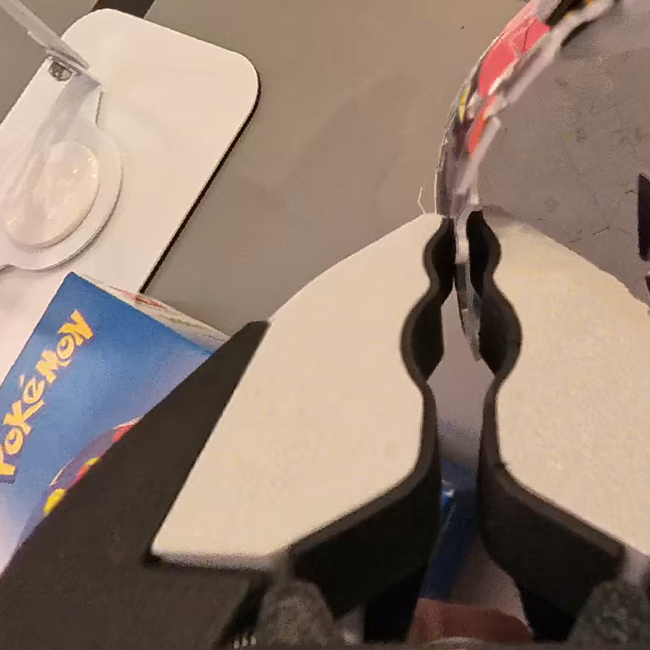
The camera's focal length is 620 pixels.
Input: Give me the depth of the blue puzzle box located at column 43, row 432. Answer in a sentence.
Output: The camera sees the blue puzzle box located at column 43, row 432 at a depth of 27.3 cm.
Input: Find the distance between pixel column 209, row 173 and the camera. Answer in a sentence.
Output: Along the camera's viewing axis, pixel column 209, row 173 is 33.1 cm out.
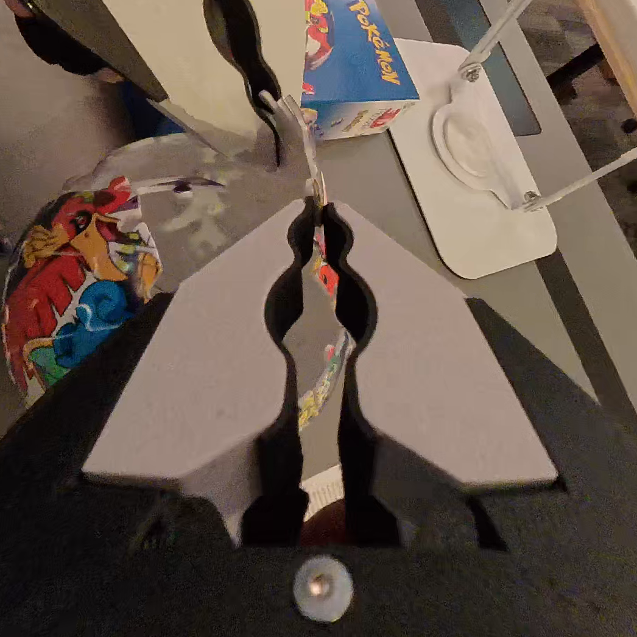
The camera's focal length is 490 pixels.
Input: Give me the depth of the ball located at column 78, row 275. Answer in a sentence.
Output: The camera sees the ball located at column 78, row 275 at a depth of 13.5 cm.
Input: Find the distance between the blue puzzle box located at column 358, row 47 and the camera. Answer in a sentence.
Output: Along the camera's viewing axis, the blue puzzle box located at column 358, row 47 is 31.6 cm out.
